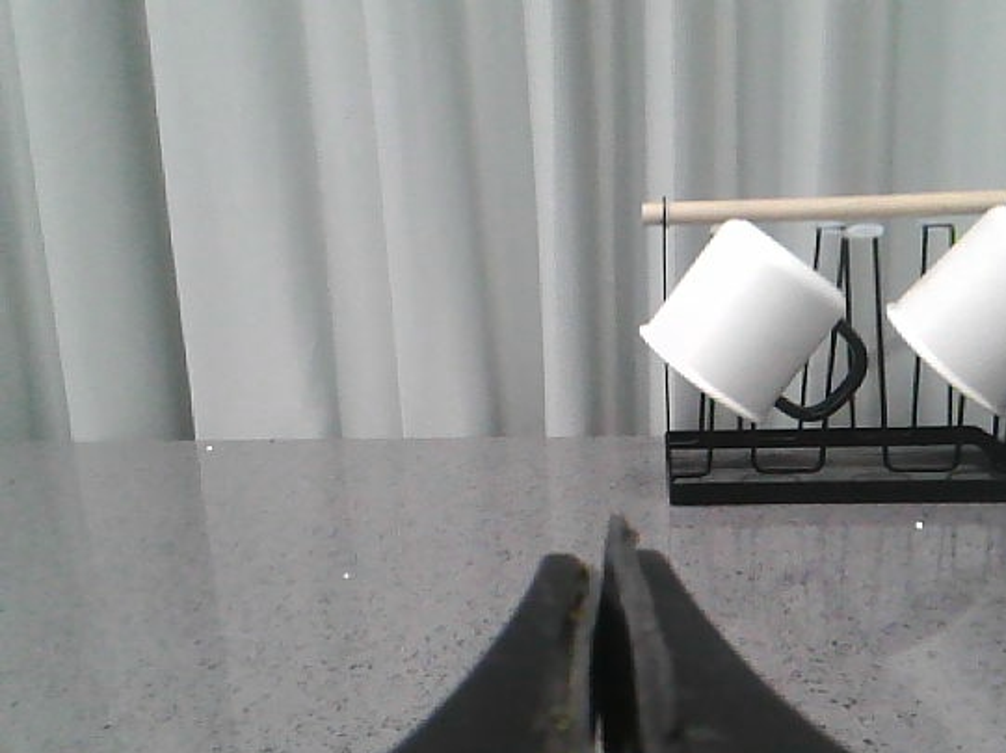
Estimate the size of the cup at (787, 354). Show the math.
True size ≈ 12.4 cm
Edges: (685, 274), (844, 399)
Size in the image = √((844 - 685)² + (399 - 274)²) = 202 px
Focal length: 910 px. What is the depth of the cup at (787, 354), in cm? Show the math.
Depth = focal length × true size / size in the image = 910 × 12.4 / 202 = 55.9 cm
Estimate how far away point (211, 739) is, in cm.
33.3
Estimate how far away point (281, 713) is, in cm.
34.9
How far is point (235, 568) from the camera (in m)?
0.492
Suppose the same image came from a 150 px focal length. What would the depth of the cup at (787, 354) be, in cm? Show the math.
Depth = focal length × true size / size in the image = 150 × 12.4 / 202 = 9.2 cm
